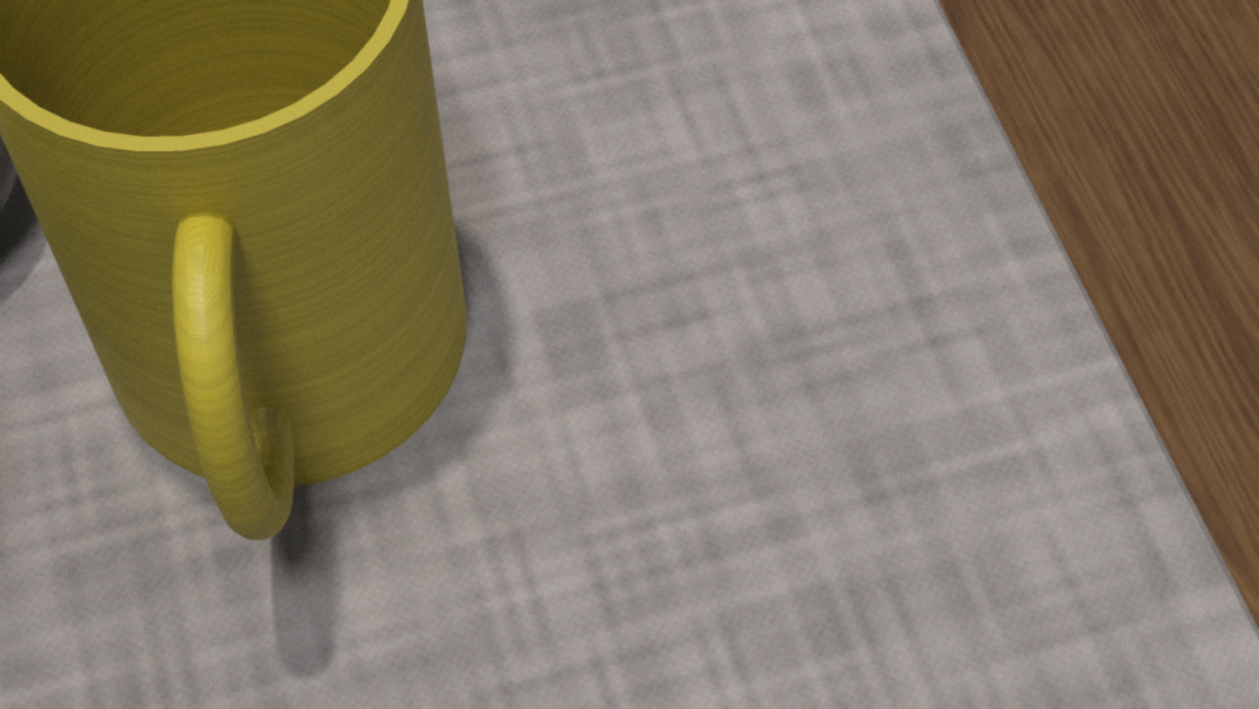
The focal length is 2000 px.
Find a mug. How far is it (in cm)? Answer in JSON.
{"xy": [254, 202], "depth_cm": 33.9}
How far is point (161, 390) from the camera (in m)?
0.393
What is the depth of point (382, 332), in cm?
39.0
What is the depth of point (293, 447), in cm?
40.7
